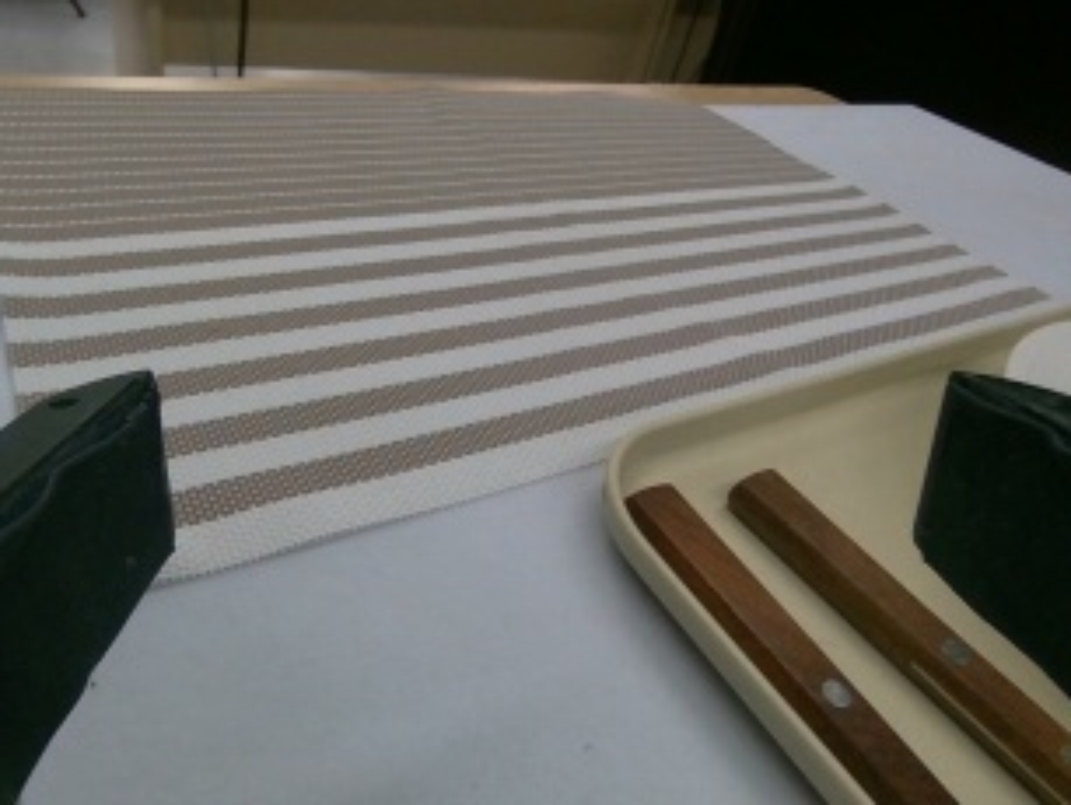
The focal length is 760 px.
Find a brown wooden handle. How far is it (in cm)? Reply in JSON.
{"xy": [1006, 722], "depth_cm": 16.0}
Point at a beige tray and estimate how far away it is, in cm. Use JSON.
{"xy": [841, 428], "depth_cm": 24.8}
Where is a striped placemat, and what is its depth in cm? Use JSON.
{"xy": [428, 281], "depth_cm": 28.0}
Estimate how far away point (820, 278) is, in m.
0.347
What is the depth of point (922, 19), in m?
1.225
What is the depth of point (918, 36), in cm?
123.3
